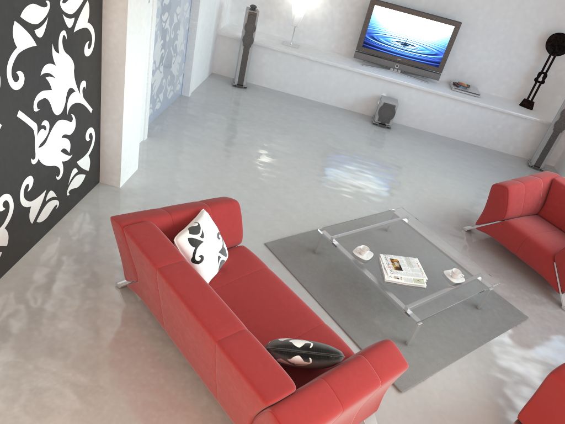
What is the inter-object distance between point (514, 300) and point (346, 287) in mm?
1641

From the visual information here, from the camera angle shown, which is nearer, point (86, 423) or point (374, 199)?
point (86, 423)

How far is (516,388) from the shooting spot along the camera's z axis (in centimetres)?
357

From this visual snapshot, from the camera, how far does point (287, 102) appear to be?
730cm

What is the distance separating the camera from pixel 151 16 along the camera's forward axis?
4688mm

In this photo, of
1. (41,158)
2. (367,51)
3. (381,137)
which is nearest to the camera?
(41,158)

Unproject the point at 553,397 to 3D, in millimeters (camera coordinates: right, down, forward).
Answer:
(1617, 1106, 2924)

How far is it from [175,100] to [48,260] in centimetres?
342

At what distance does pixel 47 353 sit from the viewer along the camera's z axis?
2966 millimetres

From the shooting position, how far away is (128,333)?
10.6 feet

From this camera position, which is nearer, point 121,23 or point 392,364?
point 392,364

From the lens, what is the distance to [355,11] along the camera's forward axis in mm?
7433

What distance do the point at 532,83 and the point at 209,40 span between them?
16.2 ft

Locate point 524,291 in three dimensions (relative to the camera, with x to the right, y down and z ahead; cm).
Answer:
(228, 75, 460)

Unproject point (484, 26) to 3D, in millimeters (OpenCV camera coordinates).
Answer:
(2990, -2744, 7254)

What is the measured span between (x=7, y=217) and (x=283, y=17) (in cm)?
568

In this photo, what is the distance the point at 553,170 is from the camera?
7411mm

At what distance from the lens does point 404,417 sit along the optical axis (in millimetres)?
3153

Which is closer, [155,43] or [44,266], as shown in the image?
[44,266]

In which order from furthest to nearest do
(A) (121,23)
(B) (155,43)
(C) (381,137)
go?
1. (C) (381,137)
2. (B) (155,43)
3. (A) (121,23)

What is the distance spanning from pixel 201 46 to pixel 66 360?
489 cm

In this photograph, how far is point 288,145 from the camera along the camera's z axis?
6.10 m

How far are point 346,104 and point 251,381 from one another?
19.6 ft
